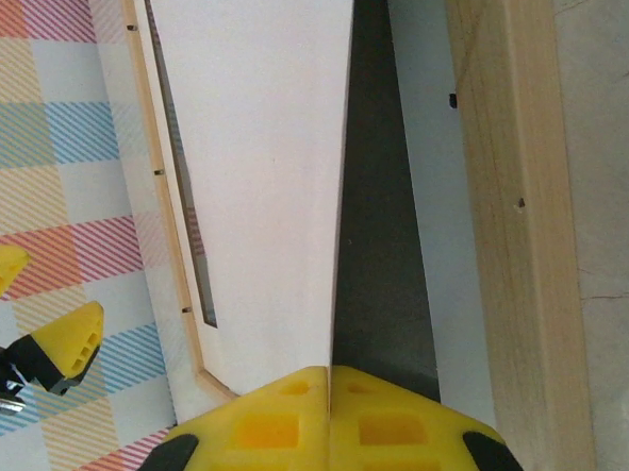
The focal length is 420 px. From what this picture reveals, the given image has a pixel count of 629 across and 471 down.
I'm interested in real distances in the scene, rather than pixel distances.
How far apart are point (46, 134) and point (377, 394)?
0.667 metres

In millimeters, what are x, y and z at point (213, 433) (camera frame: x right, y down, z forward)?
(-16, 31, 65)

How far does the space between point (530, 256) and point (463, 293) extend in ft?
0.170

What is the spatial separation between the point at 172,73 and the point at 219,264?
0.497 ft

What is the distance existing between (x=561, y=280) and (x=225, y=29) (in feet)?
0.726

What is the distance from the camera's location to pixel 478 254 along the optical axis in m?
0.127

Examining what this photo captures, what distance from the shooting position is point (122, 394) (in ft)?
2.122

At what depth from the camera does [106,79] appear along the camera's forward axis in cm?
55.8

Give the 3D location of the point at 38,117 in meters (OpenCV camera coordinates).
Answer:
(-0.387, -0.166, 0.583)

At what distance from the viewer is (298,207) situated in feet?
0.730

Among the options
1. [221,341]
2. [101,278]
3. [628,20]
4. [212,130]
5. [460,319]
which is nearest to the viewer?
[628,20]

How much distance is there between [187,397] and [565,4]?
555 mm

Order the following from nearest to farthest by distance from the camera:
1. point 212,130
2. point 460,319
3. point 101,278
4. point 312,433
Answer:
point 312,433 → point 460,319 → point 212,130 → point 101,278

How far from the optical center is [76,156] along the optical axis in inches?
23.99

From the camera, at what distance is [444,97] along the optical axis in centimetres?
15.2

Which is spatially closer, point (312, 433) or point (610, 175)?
point (312, 433)

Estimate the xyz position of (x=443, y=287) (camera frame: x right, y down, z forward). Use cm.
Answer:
(5.2, 2.1, 17.0)

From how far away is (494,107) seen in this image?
113 mm

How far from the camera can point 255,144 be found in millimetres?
243

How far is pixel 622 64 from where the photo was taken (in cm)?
10.7

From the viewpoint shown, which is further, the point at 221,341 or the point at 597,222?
the point at 221,341

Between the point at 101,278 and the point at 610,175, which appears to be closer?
the point at 610,175

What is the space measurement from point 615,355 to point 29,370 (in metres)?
0.404
